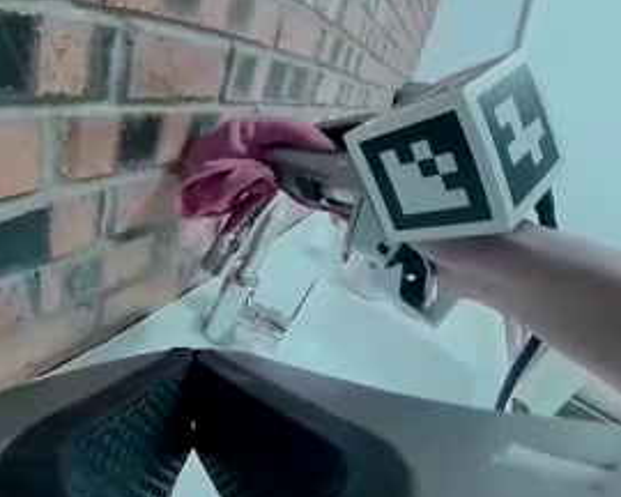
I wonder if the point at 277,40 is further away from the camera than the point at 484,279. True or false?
True

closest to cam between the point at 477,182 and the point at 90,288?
The point at 477,182

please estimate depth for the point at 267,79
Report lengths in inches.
Approximately 13.9 inches

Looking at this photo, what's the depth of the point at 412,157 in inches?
Approximately 6.2 inches

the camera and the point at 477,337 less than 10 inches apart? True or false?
False

